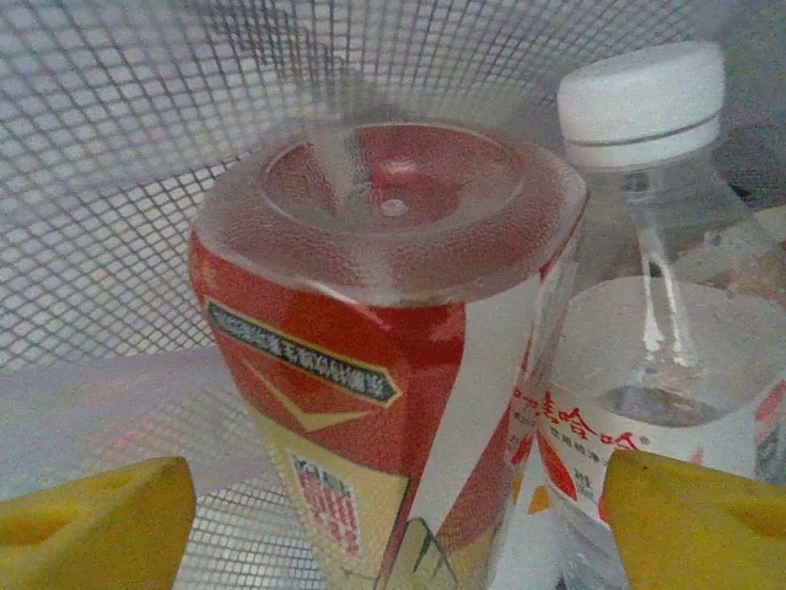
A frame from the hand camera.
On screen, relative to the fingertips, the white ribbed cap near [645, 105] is higher.
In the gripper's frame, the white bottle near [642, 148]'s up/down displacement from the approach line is 5.7 centimetres up.
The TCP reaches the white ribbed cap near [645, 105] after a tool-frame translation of 4.9 centimetres to the right, 6.6 centimetres up and 3.2 centimetres forward.
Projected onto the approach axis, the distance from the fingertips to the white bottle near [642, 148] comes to 3.2 centimetres.
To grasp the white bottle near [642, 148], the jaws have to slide right.
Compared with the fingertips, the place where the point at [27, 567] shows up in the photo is lower.
